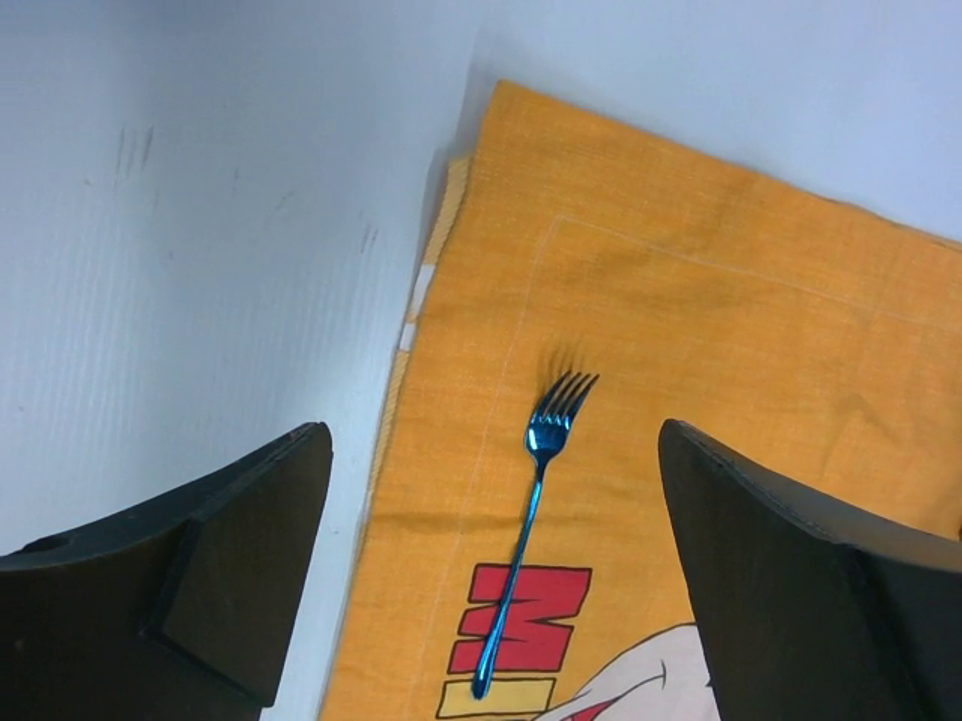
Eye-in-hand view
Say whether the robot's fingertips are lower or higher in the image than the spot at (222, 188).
The robot's fingertips are lower in the image.

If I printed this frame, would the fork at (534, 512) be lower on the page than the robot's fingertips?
Yes.

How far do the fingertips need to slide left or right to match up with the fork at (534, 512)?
For the fork at (534, 512): 23 millimetres right.

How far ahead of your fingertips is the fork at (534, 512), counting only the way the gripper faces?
59 millimetres.

